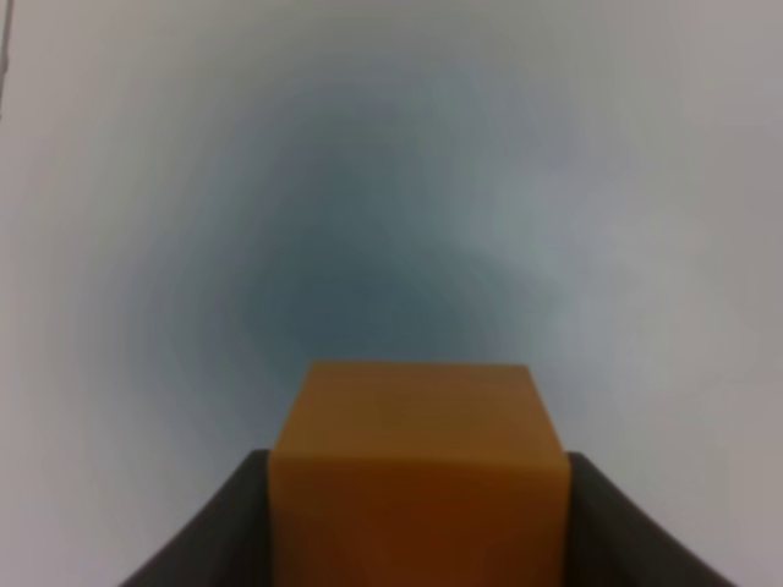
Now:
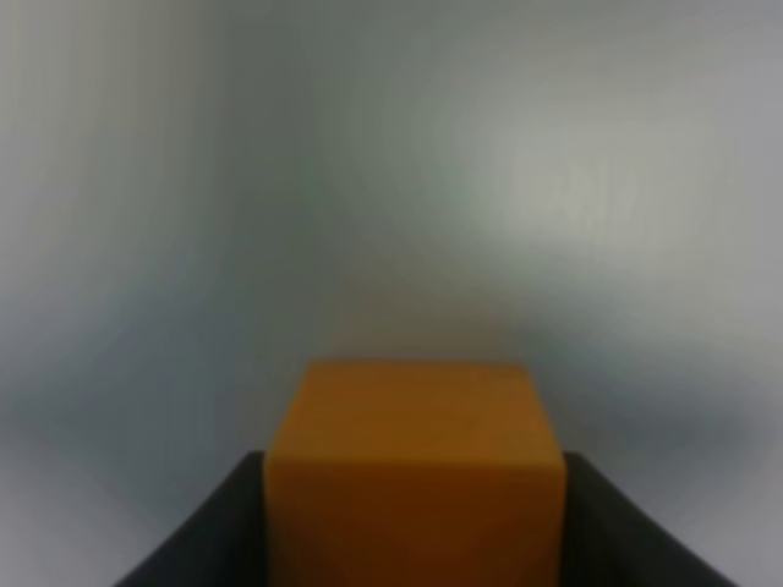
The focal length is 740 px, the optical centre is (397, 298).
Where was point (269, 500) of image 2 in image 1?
on the gripper
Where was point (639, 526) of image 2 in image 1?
on the gripper
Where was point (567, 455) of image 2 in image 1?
on the gripper
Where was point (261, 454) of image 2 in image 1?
on the gripper
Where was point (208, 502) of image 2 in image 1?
on the gripper
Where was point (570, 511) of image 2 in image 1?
on the gripper
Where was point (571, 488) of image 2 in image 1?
on the gripper
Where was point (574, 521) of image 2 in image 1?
on the gripper
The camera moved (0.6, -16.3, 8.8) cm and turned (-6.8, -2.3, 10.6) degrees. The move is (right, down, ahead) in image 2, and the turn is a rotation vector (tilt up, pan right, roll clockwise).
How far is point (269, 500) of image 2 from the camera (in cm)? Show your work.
Match in image 1: it moves with the camera, so can't triangulate
Depth: about 10.3 cm
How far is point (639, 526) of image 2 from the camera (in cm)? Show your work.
Match in image 1: it moves with the camera, so can't triangulate
Depth: about 9.5 cm
